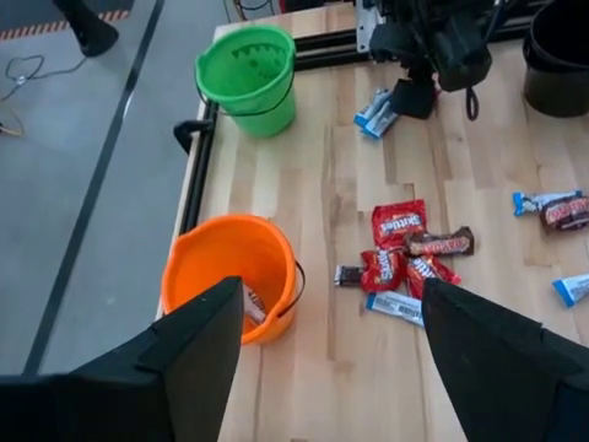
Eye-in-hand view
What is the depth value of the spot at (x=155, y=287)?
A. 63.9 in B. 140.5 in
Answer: A
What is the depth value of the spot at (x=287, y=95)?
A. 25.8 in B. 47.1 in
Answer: A
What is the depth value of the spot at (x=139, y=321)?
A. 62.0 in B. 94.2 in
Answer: A
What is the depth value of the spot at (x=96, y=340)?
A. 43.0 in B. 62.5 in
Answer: B
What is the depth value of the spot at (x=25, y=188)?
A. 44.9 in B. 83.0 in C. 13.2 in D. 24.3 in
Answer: B
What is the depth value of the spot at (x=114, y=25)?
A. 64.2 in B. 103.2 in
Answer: B
